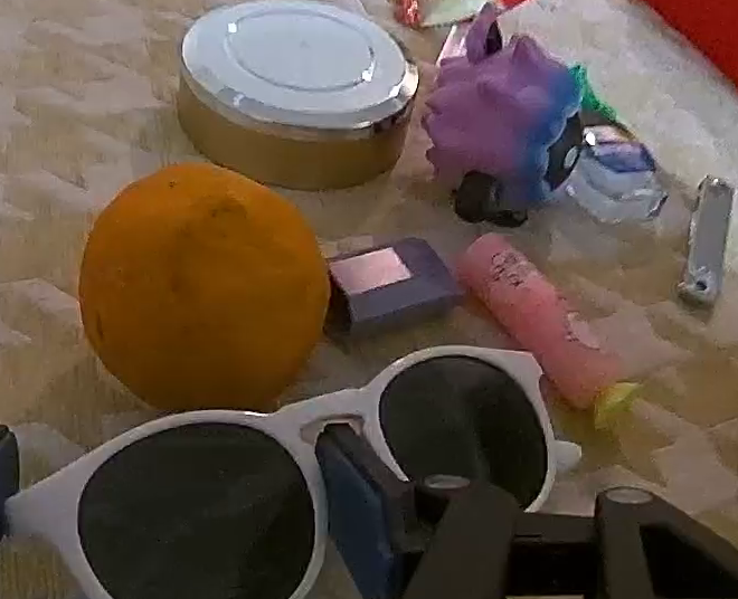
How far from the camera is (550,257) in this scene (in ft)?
0.81

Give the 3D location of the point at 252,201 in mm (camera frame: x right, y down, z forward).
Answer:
(-23, -19, 165)

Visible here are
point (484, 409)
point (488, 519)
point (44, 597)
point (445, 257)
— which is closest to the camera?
point (488, 519)

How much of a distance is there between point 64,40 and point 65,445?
0.542 ft

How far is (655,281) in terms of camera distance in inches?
9.91

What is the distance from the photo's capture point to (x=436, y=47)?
1.035 feet

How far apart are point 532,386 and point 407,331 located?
0.05 meters

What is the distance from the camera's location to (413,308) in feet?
0.69

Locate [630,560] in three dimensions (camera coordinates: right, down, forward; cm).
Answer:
(3.0, 2.8, 8.7)

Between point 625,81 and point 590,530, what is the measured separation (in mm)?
270

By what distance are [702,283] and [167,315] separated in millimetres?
171

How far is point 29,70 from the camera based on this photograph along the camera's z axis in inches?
10.24

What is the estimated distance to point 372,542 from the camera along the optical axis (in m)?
0.11

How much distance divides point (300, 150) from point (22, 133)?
8.7 centimetres

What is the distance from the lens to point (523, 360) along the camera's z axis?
183mm

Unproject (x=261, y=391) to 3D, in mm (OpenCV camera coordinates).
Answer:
(-22, 19, 169)

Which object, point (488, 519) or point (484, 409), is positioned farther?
point (484, 409)

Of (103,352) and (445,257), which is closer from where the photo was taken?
(103,352)

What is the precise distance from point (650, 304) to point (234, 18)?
16.0 cm

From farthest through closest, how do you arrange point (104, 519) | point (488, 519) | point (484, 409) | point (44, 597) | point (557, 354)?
point (557, 354) > point (484, 409) > point (44, 597) > point (104, 519) > point (488, 519)

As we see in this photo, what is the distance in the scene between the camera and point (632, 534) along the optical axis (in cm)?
9.2

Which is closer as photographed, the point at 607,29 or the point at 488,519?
the point at 488,519

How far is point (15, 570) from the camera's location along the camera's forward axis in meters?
0.15
